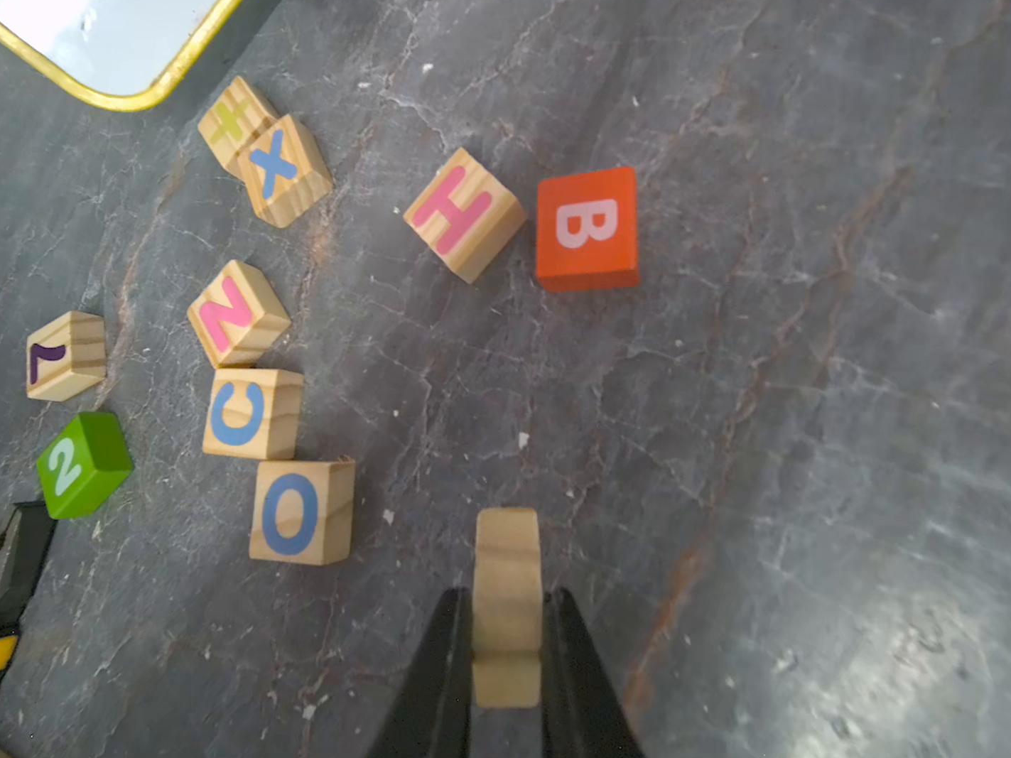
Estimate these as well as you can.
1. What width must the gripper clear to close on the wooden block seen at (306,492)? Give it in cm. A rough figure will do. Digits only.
3
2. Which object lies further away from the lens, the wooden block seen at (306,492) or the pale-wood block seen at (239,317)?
pale-wood block
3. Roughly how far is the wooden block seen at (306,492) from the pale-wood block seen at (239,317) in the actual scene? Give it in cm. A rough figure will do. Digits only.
7
